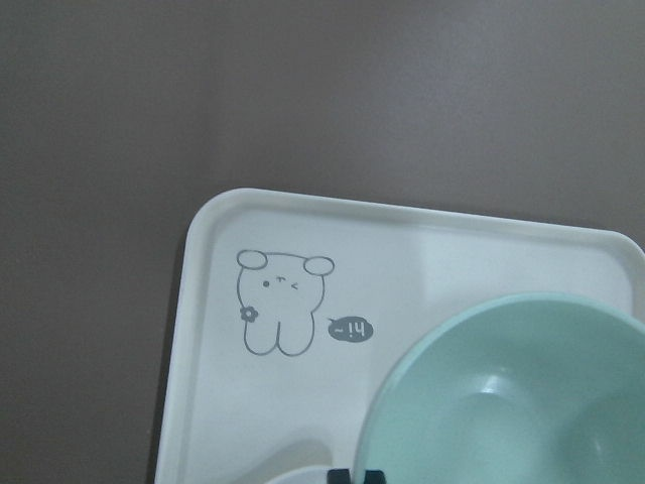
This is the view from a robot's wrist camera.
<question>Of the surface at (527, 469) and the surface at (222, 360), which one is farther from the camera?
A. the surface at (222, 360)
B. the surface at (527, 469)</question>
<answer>A</answer>
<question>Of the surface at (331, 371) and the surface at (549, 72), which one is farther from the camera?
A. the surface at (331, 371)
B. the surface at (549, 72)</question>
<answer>B</answer>
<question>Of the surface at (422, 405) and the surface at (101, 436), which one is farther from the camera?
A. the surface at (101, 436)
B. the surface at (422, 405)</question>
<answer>A</answer>
